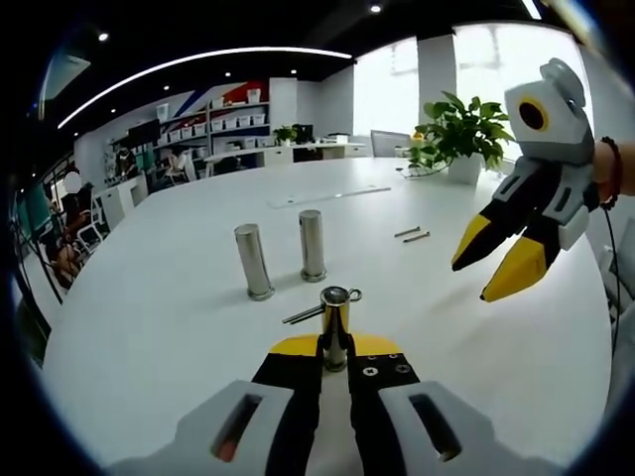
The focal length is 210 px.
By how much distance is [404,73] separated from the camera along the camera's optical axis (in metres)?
2.411

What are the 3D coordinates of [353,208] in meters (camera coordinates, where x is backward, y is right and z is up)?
(-0.371, 0.041, 0.058)

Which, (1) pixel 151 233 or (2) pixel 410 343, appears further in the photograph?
(1) pixel 151 233

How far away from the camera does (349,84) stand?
11.942 feet

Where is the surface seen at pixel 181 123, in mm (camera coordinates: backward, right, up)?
(-3559, -3671, 2898)

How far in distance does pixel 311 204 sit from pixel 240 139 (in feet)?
16.666

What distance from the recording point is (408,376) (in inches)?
2.50

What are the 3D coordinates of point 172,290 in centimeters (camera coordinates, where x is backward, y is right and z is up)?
(-17.4, -17.0, -5.2)

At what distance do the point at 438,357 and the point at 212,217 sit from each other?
0.401m

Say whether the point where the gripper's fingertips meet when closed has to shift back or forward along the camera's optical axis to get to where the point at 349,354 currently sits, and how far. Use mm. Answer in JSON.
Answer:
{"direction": "back", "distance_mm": 30}

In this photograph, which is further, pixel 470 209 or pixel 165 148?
pixel 165 148

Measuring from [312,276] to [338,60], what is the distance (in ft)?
17.153

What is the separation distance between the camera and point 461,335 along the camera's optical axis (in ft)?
0.428

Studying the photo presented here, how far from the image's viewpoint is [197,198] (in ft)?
1.575

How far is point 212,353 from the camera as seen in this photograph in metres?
0.120

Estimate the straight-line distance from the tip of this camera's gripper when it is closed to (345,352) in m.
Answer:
0.010

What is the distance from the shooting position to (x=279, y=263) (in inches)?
8.80

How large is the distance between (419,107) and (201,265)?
316.4 centimetres

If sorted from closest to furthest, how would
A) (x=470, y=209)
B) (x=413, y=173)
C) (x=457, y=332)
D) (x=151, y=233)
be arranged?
(x=457, y=332) → (x=151, y=233) → (x=470, y=209) → (x=413, y=173)

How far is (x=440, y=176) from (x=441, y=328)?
2.593 ft

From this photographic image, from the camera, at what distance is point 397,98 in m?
2.744

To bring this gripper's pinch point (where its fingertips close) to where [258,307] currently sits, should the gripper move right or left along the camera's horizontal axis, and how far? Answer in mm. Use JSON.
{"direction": "left", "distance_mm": 65}

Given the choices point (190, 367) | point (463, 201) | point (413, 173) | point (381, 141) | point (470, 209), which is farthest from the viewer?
point (381, 141)

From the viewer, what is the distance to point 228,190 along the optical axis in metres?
0.530

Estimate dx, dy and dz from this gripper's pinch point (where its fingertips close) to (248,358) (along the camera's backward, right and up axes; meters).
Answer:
(-0.005, -0.060, -0.022)

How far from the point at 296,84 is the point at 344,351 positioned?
6.002 meters

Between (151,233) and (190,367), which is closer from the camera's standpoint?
(190,367)
